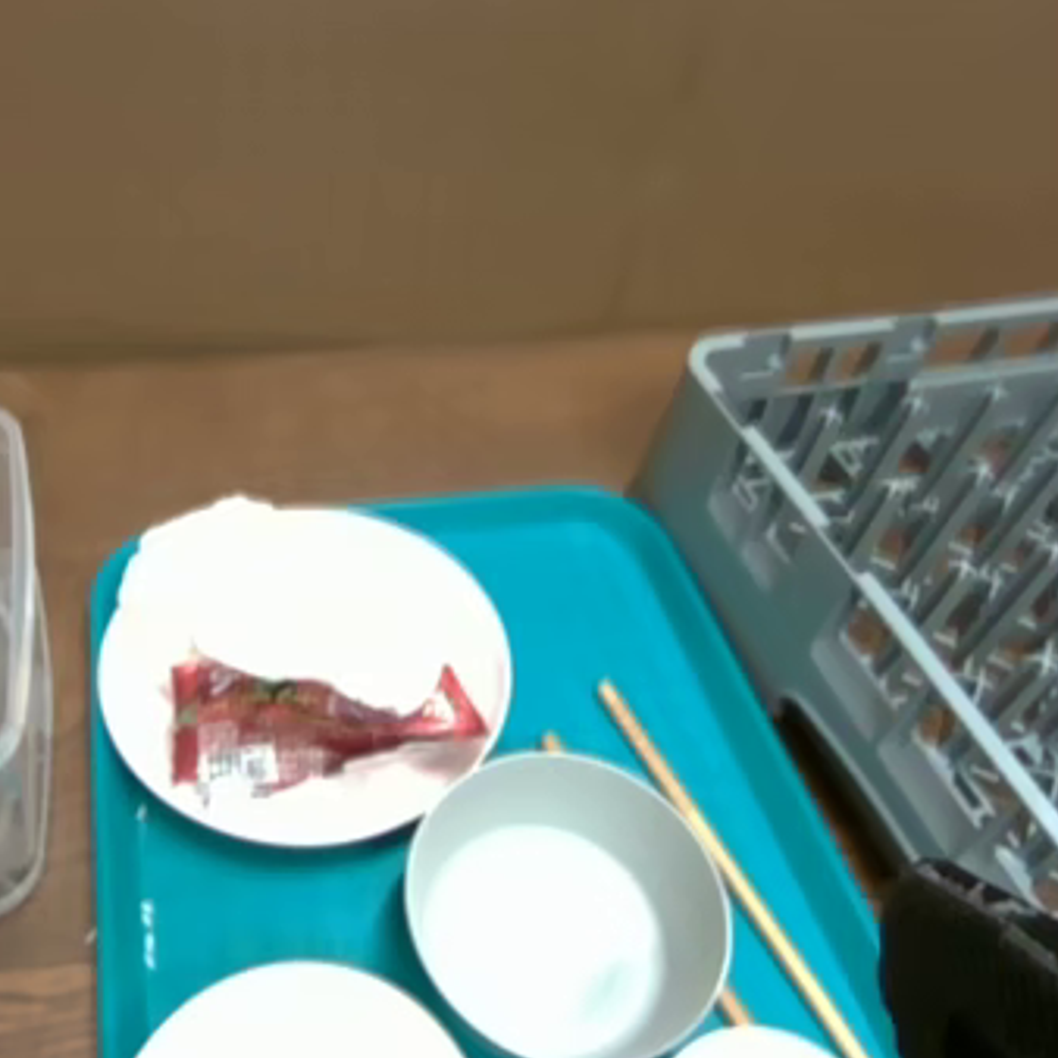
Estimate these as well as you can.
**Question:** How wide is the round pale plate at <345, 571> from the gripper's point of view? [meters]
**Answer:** About 0.181m

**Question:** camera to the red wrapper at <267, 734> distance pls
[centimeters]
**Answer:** About 43.7cm

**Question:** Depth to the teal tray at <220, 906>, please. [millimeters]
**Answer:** About 406mm

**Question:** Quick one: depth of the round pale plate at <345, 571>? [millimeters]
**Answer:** About 501mm

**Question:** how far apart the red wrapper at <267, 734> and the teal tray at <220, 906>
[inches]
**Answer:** About 2.8in

